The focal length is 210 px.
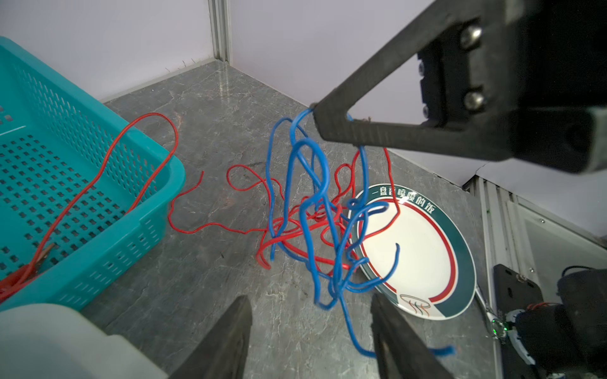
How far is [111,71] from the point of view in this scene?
0.410m

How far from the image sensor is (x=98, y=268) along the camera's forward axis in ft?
0.609

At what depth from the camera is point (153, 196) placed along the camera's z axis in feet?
0.606

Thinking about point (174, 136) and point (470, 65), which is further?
point (174, 136)

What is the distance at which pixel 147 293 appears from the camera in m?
0.230

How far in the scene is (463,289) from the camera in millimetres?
294

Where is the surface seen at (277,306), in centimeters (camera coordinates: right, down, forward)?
(-3.5, 13.2, 25.0)

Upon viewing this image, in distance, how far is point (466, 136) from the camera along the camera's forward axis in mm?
83

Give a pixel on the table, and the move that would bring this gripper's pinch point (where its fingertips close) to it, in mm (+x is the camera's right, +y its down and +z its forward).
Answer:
(203,98), offset (-220, -224, 355)

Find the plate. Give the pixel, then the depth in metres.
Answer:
[424,250], 0.335 metres

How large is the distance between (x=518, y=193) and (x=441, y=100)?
0.577 meters

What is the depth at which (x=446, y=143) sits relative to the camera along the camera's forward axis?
0.283 feet

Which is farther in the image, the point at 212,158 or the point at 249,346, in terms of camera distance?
the point at 212,158

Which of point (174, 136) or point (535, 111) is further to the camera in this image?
point (174, 136)

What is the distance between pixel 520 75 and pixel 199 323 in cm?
29.5

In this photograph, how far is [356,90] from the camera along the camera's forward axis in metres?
0.089

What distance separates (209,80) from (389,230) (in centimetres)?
49.1

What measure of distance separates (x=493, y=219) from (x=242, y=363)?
1.721 feet

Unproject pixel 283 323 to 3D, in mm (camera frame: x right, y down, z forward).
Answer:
(-27, 145, 241)
